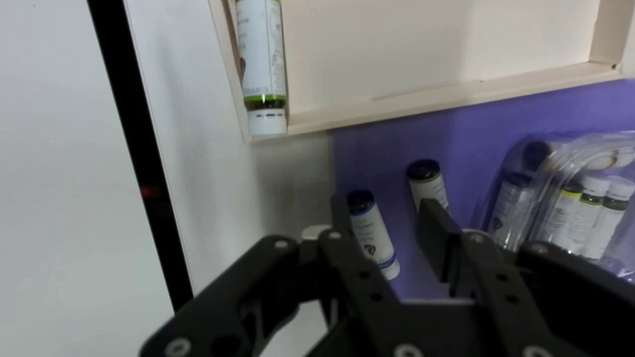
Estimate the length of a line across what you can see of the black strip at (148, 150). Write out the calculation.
Real span ≈ 1.9 cm
Opposite edges: (130, 156), (158, 148)
Span in pixels = sqrt((158 - 130)^2 + (156 - 148)^2) = 29 px
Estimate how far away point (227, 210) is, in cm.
26.6
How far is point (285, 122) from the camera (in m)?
0.206
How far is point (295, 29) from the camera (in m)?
0.221
